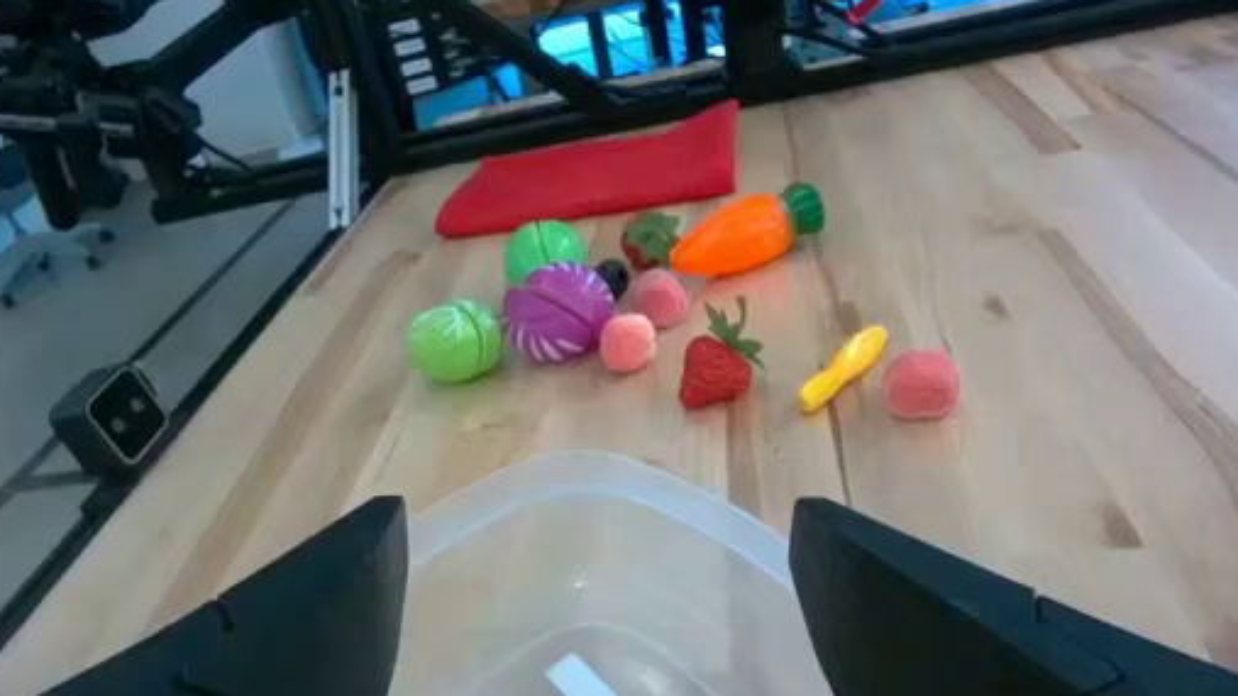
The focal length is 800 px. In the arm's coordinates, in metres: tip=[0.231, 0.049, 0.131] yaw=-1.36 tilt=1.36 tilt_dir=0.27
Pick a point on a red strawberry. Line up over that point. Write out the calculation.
Red strawberry: pixel (716, 367)
Where the gripper would land: below the picture
Error right in the picture: about 0.036 m
Error up in the picture: about 0.232 m
Picture right, in the arm's axes = (cos(yaw), sin(yaw)) = (cos(-1.36), sin(-1.36)) = (0.209, -0.978)
Picture up, in the arm's axes = (-sin(yaw), cos(yaw)) = (0.978, 0.209)
Move = error right * picture right + error up * picture up = 0.036 * (0.209, -0.978) + 0.232 * (0.978, 0.209) = (0.234, 0.013) m
Target = tip + move = (0.231, 0.049) + (0.234, 0.013) = (0.465, 0.062) m
Distance to move = sqrt(0.234^2 + 0.013^2) = 0.234 m
Already lined up (within 0.02 m)? 0.234 >= 0.02, so no
